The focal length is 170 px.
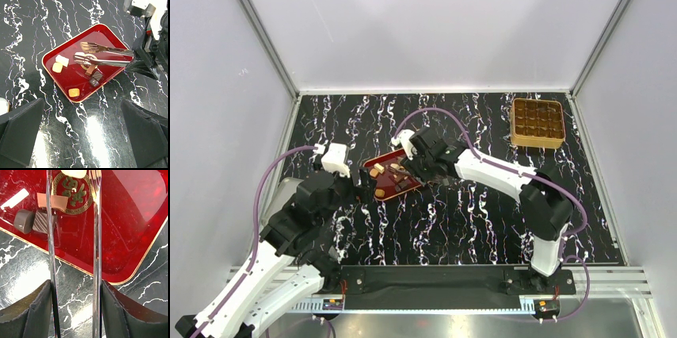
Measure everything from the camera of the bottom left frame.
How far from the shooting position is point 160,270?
25.0 centimetres

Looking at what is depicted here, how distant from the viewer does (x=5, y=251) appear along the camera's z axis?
0.222 meters

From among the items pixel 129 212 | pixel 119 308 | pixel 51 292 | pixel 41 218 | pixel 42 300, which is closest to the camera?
pixel 119 308

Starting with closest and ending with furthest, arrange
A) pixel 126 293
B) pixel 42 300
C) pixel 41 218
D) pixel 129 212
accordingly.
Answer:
pixel 42 300 < pixel 41 218 < pixel 129 212 < pixel 126 293

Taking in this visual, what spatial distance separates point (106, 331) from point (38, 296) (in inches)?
2.06

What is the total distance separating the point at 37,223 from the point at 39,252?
1.71 inches

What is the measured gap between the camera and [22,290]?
23.3 cm

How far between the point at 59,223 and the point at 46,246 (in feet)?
0.110

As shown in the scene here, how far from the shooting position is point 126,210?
0.228 metres

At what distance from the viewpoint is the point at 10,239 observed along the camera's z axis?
220 mm

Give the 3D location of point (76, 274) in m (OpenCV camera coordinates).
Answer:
(-0.011, 0.030, 0.237)

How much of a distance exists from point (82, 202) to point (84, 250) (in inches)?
2.48

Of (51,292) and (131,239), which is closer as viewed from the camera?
(51,292)

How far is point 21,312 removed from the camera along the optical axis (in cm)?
7.6

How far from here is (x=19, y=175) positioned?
20.6 centimetres

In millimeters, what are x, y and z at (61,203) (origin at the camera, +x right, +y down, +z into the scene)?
(-26, -59, 199)

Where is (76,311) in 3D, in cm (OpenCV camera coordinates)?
(-1.1, 8.5, 24.7)

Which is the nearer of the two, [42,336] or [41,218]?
[42,336]

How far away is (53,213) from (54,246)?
42 millimetres

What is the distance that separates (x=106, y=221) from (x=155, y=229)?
0.064 meters

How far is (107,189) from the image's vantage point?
22.1 centimetres

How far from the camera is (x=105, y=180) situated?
219mm

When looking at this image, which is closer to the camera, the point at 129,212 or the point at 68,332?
the point at 129,212
